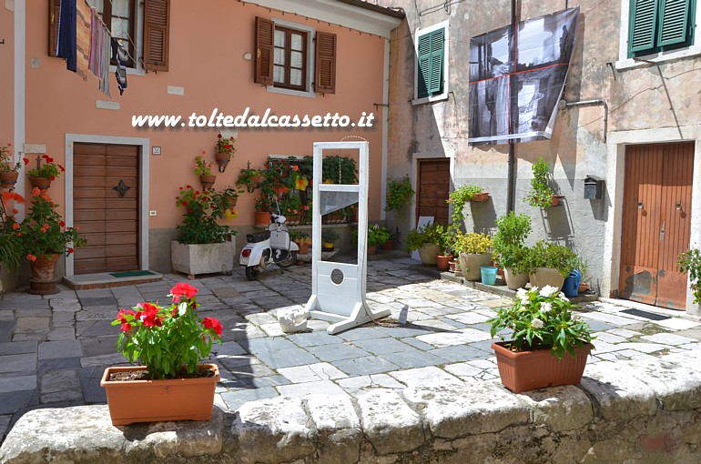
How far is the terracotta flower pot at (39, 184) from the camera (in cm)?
864.1
